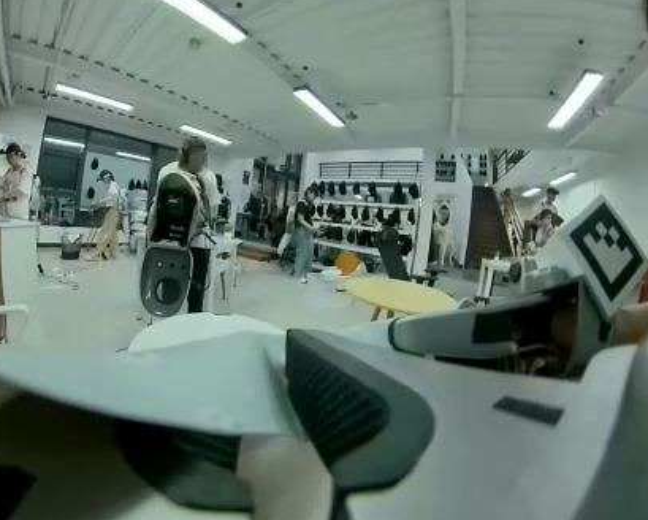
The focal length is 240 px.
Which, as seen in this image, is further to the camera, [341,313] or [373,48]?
[341,313]

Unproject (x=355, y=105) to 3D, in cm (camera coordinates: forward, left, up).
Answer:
(322.9, -58.1, 231.7)

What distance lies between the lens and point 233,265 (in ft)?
7.060

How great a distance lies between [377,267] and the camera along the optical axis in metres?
4.444

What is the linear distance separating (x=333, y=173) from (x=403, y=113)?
1.909 m

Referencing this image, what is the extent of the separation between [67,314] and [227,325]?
74.66 inches

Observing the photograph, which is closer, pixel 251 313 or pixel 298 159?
pixel 251 313

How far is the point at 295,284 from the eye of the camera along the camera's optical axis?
3.696 m

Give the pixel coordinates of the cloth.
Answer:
[60, 370]

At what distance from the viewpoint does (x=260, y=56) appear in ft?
6.209

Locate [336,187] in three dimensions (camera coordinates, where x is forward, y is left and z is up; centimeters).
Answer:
(414.1, -25.2, 126.4)

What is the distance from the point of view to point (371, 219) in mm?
4095

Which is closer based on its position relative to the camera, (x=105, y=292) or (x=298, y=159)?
(x=105, y=292)

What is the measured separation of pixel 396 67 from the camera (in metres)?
2.217

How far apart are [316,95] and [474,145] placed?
9.661ft

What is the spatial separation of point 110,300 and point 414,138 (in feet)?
17.007

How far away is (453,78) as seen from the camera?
2029mm

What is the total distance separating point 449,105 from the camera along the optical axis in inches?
113.99
